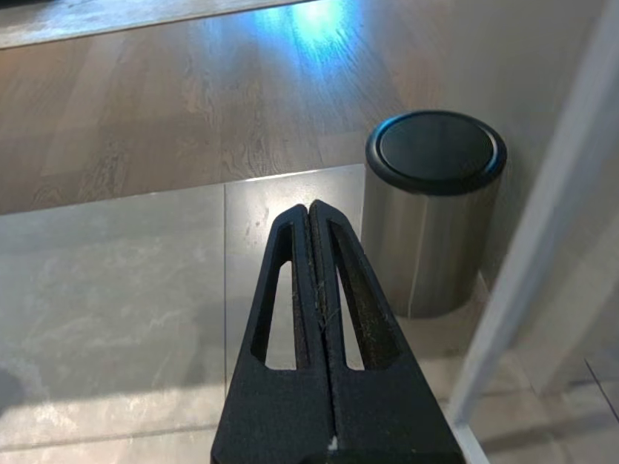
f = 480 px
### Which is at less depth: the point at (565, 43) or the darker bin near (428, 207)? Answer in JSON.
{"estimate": "point at (565, 43)"}

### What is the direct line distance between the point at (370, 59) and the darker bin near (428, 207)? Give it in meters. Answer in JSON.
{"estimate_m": 0.956}

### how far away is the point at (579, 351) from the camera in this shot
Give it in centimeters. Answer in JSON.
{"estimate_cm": 71.9}

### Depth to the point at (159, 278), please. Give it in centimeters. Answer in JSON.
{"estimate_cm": 99.5}

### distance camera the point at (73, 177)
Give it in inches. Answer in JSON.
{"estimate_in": 48.8}

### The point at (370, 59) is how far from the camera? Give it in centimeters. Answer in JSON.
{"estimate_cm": 153.3}

